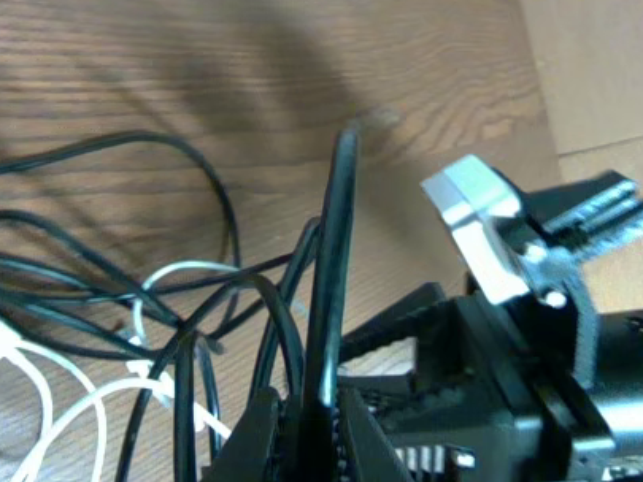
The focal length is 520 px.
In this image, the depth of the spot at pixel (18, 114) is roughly 25.2 cm.
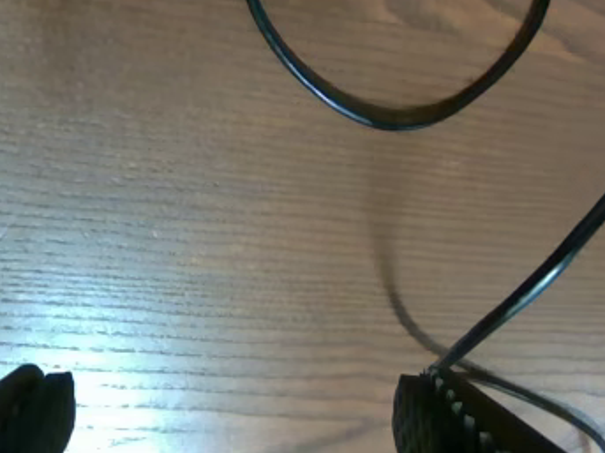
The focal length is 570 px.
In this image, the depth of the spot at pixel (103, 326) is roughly 21.7 cm.
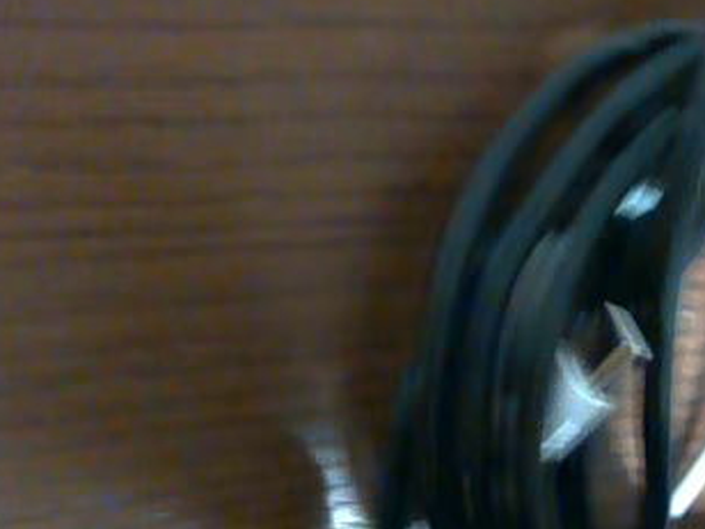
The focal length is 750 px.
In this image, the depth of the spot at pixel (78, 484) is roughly 9.4 cm.
